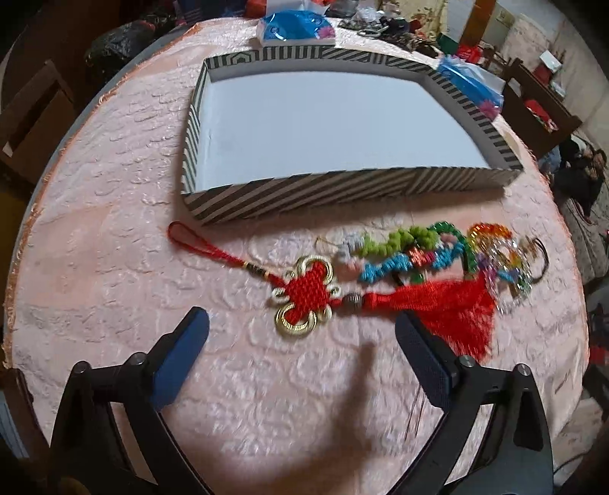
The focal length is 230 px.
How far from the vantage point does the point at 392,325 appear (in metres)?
0.131

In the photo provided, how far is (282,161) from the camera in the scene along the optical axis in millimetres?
171

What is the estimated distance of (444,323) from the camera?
130mm

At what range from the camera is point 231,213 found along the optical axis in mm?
140

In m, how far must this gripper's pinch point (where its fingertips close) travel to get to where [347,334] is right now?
0.031

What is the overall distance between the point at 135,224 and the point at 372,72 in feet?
1.125

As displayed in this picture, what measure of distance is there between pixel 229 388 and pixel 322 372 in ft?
0.175

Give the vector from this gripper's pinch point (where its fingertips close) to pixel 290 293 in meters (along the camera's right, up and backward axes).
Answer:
(-0.006, 0.010, -0.001)

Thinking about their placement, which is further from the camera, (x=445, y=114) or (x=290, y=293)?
(x=445, y=114)

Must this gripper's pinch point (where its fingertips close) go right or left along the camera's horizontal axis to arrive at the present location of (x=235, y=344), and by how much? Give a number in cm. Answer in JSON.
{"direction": "left", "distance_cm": 3.7}

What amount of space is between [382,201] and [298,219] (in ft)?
0.211

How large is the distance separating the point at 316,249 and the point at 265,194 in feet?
0.154

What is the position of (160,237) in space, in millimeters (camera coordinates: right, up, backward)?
(-98, 8, -142)

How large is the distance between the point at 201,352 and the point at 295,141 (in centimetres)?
17.0

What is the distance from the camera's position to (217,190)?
11.6 cm

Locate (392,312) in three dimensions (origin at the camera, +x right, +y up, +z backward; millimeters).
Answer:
(57, -39, -134)

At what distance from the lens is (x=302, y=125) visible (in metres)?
0.189

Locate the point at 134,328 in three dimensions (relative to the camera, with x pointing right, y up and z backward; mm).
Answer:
(-107, -50, -117)

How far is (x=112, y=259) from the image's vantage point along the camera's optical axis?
13.2cm

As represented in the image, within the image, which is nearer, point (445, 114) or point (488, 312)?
point (488, 312)

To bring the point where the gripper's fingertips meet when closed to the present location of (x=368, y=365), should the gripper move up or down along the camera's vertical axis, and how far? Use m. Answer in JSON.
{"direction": "down", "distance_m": 0.033}

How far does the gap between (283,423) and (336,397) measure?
1.33 inches

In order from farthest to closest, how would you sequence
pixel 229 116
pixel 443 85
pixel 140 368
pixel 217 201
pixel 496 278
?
pixel 443 85, pixel 229 116, pixel 496 278, pixel 217 201, pixel 140 368

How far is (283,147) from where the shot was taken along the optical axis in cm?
17.7

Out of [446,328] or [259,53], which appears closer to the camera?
[446,328]

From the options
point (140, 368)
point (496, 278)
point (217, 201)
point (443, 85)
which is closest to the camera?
point (140, 368)

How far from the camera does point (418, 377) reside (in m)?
0.083
